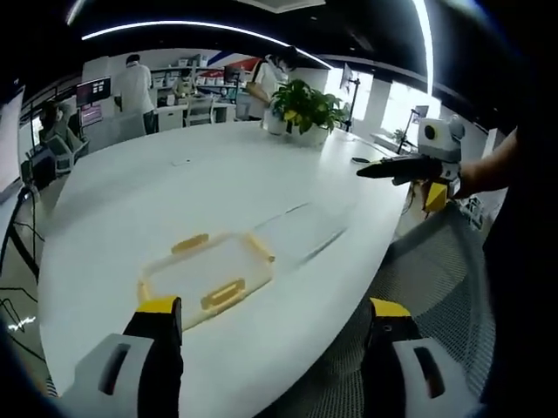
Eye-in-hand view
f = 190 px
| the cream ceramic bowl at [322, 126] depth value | Not found |
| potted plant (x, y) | [306, 110] |
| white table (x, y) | [158, 192] |
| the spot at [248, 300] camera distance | 220 mm |
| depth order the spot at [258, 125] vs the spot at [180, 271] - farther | The spot at [258, 125] |
